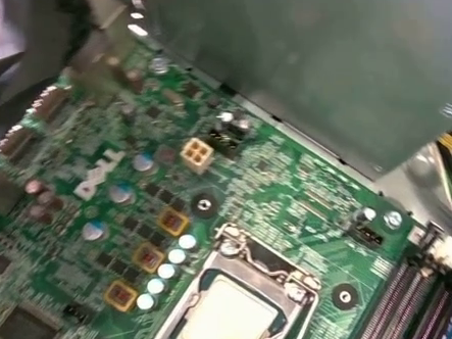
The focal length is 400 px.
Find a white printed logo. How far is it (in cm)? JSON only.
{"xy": [85, 190], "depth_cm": 17.7}
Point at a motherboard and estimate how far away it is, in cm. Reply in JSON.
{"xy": [162, 246], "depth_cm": 17.4}
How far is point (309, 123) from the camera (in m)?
0.191
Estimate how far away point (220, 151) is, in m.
0.187
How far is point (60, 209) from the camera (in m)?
0.174
